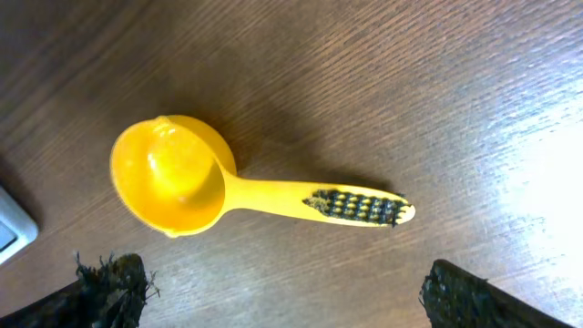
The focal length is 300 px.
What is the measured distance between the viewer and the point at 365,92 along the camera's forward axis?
144 millimetres

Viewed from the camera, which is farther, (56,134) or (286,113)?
(56,134)

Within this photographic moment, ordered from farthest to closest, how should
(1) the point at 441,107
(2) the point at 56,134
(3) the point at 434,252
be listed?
(2) the point at 56,134
(3) the point at 434,252
(1) the point at 441,107

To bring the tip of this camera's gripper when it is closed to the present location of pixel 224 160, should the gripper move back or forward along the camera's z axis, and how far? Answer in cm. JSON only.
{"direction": "forward", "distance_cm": 6.0}

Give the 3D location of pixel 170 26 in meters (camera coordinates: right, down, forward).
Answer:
(-0.064, -0.073, 0.158)

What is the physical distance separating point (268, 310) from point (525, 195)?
0.17 meters

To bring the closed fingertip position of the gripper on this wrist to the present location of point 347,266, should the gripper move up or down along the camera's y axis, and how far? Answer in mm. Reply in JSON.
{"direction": "down", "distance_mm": 27}

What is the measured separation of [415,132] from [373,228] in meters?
0.06

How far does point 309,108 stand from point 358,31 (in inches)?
1.69

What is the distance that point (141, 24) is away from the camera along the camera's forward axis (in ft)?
0.53

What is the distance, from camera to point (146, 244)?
8.52 inches

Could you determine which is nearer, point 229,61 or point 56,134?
point 229,61

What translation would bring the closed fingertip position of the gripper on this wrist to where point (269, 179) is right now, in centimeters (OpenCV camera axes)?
(-1.1, -2.5, 7.8)

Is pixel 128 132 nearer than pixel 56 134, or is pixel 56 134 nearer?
pixel 128 132

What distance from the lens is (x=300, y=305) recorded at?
0.20 m

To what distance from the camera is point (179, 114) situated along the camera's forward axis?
17.4 centimetres

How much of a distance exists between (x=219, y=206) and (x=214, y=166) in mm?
23

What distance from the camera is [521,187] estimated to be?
0.14 meters

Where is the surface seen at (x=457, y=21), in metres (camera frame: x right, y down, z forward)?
(0.072, -0.061, 0.125)

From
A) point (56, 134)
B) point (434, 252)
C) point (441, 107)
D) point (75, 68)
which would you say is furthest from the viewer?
point (56, 134)

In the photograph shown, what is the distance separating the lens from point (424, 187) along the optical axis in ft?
0.50

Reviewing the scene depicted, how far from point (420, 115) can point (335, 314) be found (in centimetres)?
13.7

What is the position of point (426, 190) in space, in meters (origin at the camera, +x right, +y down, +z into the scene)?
(0.071, 0.014, 0.152)

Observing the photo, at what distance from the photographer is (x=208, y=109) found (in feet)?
0.55

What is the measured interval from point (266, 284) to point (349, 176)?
3.84 inches

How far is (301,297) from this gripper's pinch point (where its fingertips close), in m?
0.12

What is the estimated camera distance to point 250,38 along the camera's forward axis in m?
0.15
